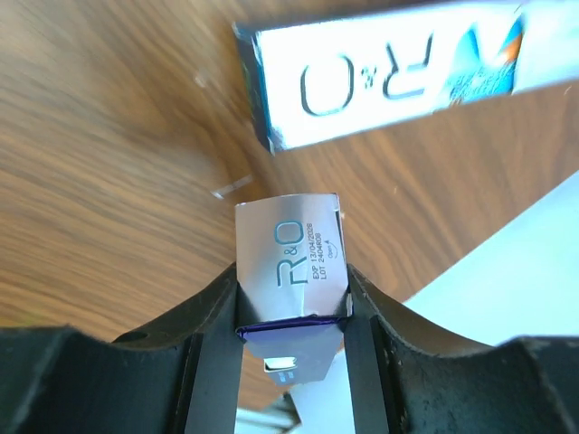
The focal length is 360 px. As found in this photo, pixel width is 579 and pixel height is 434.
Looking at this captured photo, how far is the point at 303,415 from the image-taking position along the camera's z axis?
1.339 ft

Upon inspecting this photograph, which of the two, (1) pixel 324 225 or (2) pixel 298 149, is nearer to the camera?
(1) pixel 324 225

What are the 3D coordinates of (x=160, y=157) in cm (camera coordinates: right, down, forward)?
(-6.9, -3.3, 17.9)

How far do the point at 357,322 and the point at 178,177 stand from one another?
0.431ft

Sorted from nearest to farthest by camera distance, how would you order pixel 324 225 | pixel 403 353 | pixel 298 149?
pixel 403 353 → pixel 324 225 → pixel 298 149

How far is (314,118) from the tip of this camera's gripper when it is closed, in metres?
0.063

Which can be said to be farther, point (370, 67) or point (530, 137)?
point (530, 137)

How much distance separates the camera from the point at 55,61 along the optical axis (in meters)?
0.140

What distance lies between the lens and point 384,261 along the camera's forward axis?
0.295m

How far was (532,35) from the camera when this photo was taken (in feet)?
0.538

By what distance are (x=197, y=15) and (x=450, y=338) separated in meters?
0.158

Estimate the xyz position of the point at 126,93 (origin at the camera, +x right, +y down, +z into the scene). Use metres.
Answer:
(-0.075, -0.057, 0.156)

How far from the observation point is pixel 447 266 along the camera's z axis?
33.4cm

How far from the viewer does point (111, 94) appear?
15.4 cm

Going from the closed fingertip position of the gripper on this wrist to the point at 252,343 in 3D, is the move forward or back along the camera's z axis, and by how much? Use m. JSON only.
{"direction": "back", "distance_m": 0.021}

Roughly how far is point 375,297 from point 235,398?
0.054 metres

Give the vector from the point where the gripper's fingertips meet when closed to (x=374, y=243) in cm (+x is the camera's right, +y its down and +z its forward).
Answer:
(6.2, -0.1, 12.8)

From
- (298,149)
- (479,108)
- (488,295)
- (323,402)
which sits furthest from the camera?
(323,402)

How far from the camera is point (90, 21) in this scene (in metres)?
0.136

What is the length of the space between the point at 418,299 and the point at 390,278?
0.335ft

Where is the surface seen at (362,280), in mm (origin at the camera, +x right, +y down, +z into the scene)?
(21, 19, 114)

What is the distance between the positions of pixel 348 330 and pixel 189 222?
129 millimetres

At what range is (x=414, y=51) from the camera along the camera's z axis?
0.488ft

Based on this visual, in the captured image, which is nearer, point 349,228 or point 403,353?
point 403,353

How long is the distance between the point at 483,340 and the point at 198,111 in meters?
0.165

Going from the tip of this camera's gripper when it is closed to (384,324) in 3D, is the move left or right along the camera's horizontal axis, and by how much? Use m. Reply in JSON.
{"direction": "right", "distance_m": 0.021}

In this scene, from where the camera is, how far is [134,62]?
0.150 meters
